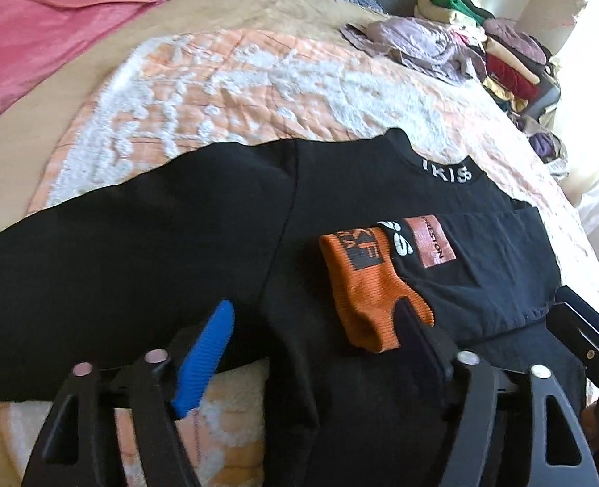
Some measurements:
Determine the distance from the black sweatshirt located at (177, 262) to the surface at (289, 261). 0.067 m
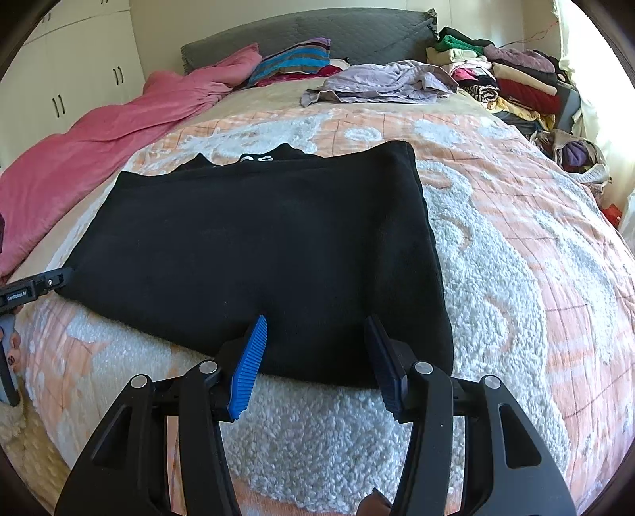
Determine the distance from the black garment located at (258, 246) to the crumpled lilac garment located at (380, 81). 0.699 m
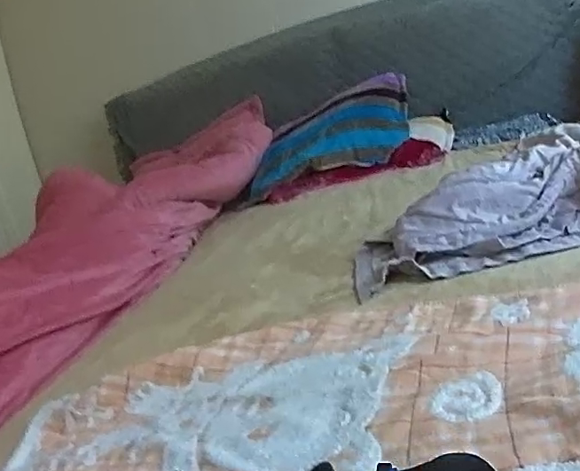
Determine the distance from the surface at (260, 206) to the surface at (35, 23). 1.921 m
